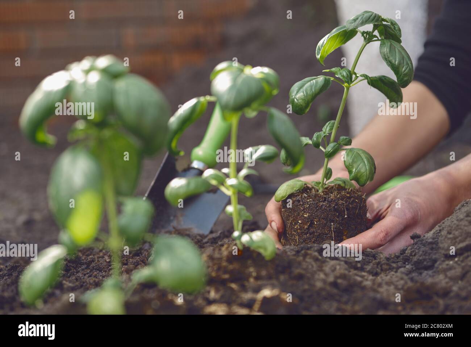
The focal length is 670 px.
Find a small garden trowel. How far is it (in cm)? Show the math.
Position in the image: (196, 205)
Edge pixels: (170, 229), (221, 110)
Apparent size = √((221 − 170)² + (229 − 110)²) = 129 px
Actual size ≈ 15.8 cm
Depth = focal length × actual size ÷ apparent size = 670 × 15.8 ÷ 129 = 82.1 cm
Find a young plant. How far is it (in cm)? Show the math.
Position in the image: (99, 172)
Edge pixels: (94, 57), (105, 312)
Apparent size = √((105 − 94)² + (312 − 57)²) = 255 px
Actual size ≈ 18.3 cm
Depth = focal length × actual size ÷ apparent size = 670 × 18.3 ÷ 255 = 48.1 cm
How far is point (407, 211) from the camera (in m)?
0.680
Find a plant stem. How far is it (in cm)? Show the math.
Position in the image: (340, 114)
Edge pixels: (319, 190), (364, 41)
Apparent size = √((364 − 319)² + (190 − 41)²) = 156 px
Actual size ≈ 14.8 cm
Depth = focal length × actual size ÷ apparent size = 670 × 14.8 ÷ 156 = 63.6 cm
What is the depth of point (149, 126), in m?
0.470
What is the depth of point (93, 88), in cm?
46.6
